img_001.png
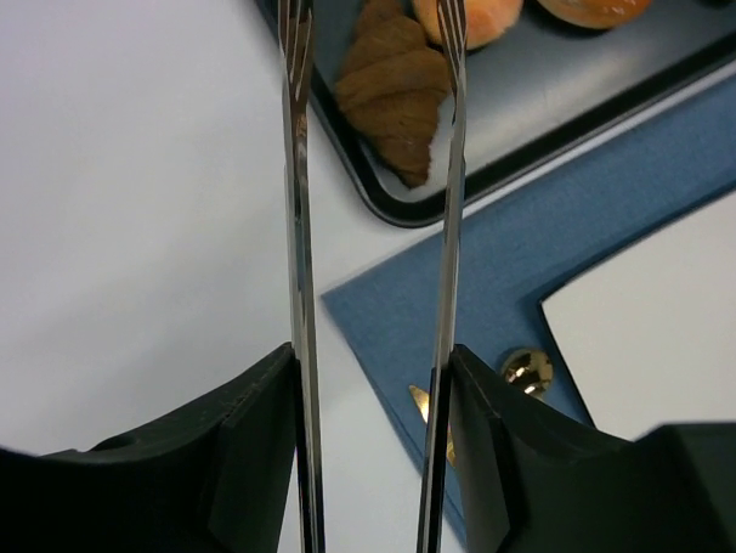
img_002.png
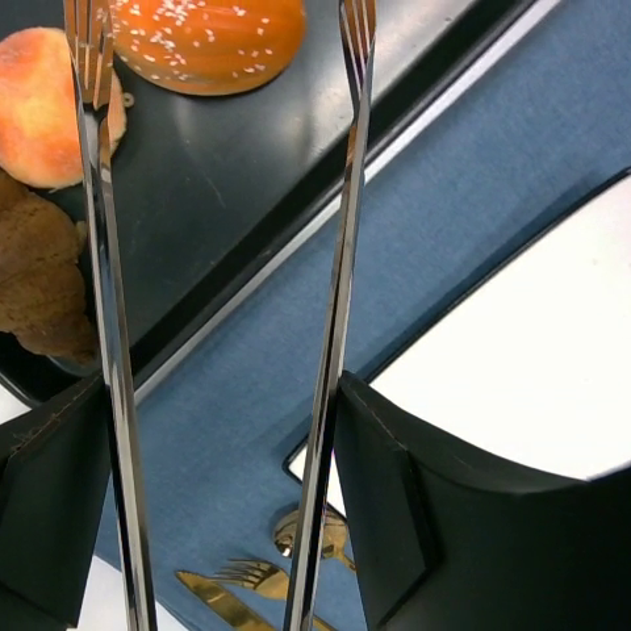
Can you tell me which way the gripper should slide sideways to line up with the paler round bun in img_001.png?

right

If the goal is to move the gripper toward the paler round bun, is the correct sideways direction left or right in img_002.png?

left

